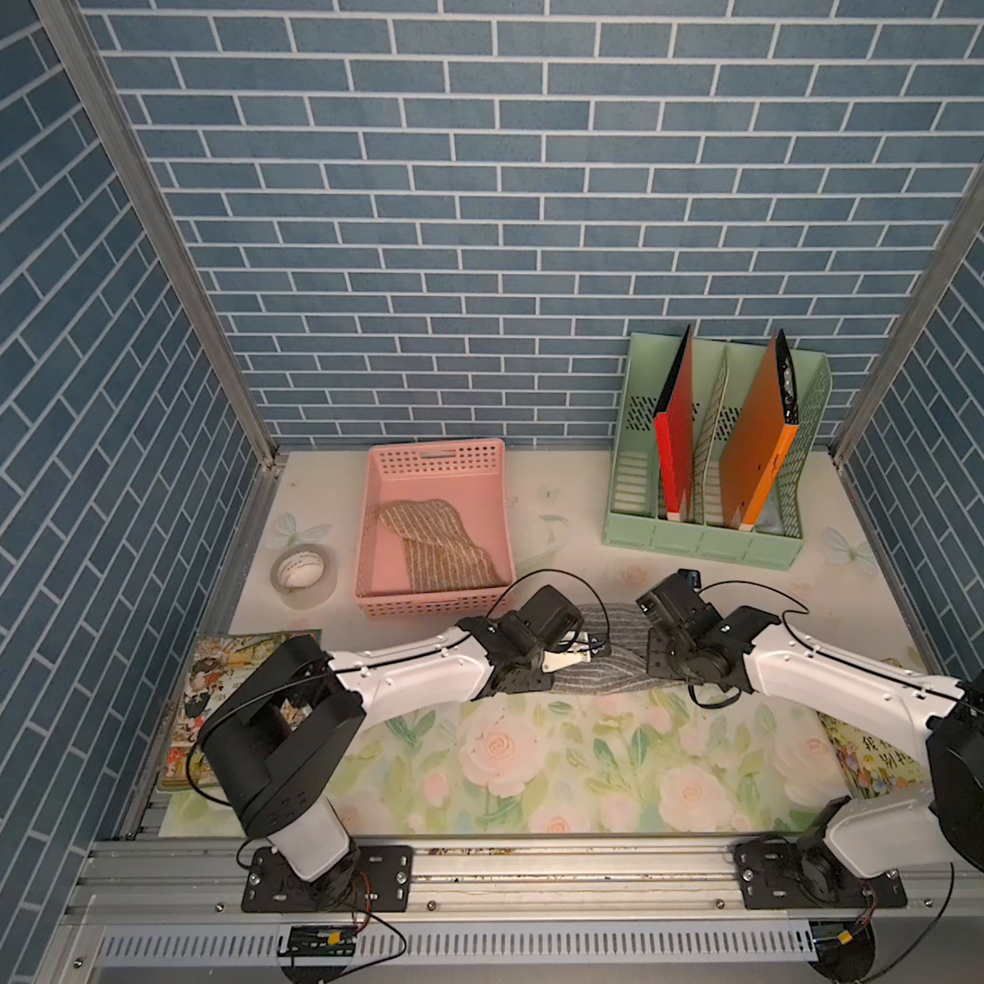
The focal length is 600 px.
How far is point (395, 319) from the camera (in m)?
1.033
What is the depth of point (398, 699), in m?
0.522
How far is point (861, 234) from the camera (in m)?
0.928
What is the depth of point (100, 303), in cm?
79.5
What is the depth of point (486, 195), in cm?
87.7
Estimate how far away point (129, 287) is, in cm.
85.3
